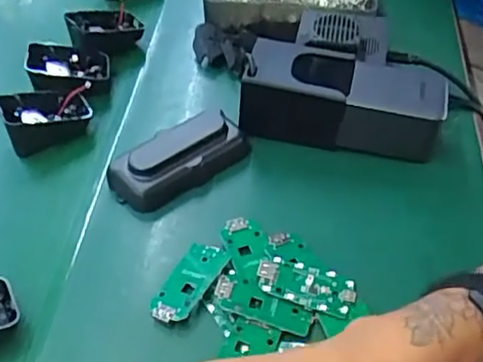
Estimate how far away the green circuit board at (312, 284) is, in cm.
38.9
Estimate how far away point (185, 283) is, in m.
0.389
